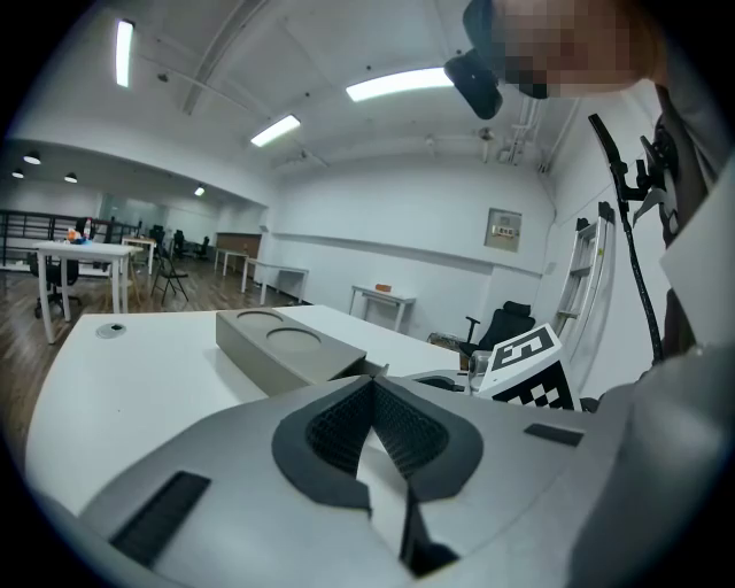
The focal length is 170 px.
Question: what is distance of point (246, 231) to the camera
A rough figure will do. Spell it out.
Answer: fourteen feet

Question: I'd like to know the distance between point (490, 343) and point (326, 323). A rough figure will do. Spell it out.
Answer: seven feet

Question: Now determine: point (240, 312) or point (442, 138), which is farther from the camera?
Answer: point (442, 138)

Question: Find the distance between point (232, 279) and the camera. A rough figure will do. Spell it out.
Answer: thirteen feet

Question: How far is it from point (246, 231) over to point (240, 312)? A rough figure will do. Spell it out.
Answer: eighteen feet

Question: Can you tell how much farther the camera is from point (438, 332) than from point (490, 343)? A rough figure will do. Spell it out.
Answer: two feet

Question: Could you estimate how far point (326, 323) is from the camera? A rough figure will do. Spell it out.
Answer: two feet

